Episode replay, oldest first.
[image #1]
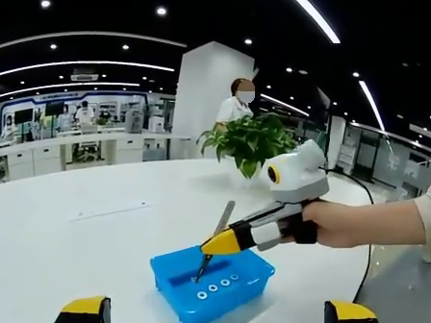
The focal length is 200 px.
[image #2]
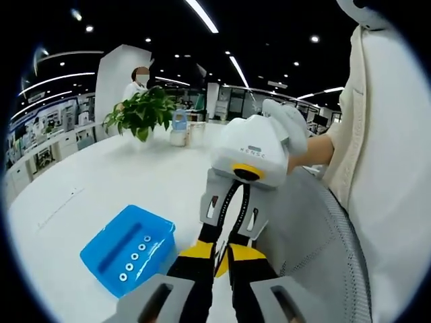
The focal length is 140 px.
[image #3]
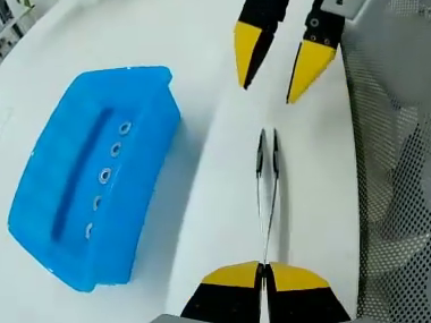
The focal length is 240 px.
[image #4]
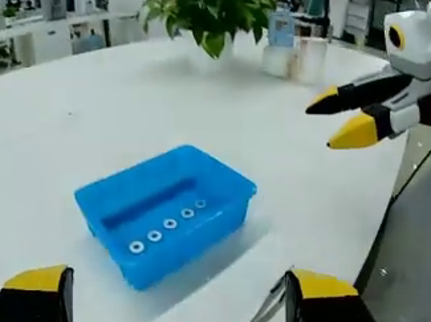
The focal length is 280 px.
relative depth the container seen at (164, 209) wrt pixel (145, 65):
-53 centimeters
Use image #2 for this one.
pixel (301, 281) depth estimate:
16 centimeters
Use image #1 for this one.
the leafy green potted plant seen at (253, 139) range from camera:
75 centimeters
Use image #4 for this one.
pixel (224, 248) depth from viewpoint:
30 centimeters
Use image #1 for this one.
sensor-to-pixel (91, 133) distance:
368 centimeters
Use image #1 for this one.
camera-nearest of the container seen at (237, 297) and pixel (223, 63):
The container seen at (237, 297)
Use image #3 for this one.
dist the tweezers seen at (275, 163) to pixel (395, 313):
14 centimeters
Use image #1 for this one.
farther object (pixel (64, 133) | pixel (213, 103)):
Pixel (64, 133)
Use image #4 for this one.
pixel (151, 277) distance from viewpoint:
24 centimeters
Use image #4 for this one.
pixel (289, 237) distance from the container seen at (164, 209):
15 centimeters
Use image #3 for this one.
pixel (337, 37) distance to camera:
12 centimeters
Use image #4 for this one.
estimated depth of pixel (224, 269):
28 centimeters
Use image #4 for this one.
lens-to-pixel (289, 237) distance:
31 centimeters
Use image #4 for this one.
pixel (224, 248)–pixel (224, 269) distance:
3 centimeters
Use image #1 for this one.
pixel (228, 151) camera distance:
81 centimeters
